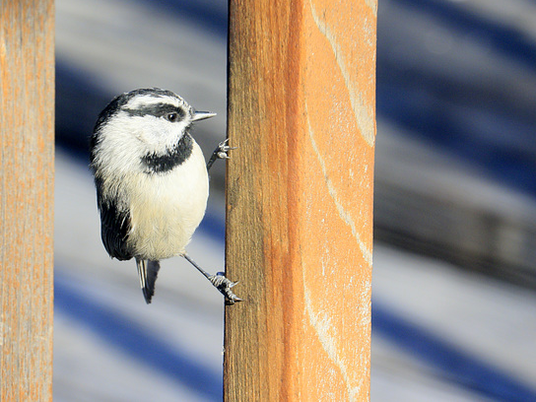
Determine the physical width of the mountain chickadee. Roughly is fine.
60 mm
